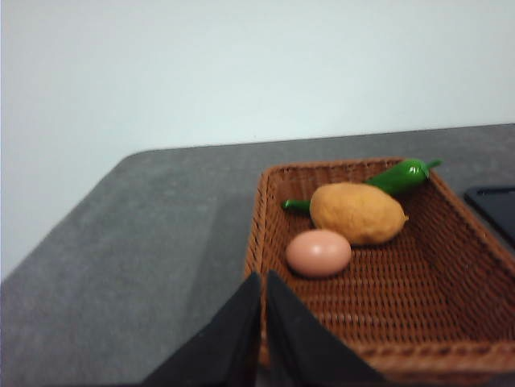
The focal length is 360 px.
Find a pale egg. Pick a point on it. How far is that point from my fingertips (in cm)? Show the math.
Where the fingertips would meet: at (266, 281), depth ≈ 12.3 cm
Pale egg: at (319, 251), depth ≈ 32.1 cm
Ahead = object depth - fingertip depth = 32.1 - 12.3 = 19.8 cm
Right of the fingertips ≈ 4.8 cm
Down from the fingertips ≈ 2.1 cm
Straight-line distance = sqrt(ahead^2 + right^2 + down^2) = sqrt(19.8^2 + 4.8^2 + 2.1^2) = 20.5 cm
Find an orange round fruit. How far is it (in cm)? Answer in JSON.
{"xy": [357, 212], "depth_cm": 34.7}
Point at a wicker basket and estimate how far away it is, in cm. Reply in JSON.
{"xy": [451, 267], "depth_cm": 31.4}
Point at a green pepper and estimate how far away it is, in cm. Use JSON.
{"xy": [398, 176], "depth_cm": 39.6}
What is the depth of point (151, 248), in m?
0.422
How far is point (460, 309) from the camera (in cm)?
28.9
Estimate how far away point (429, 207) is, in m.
0.375
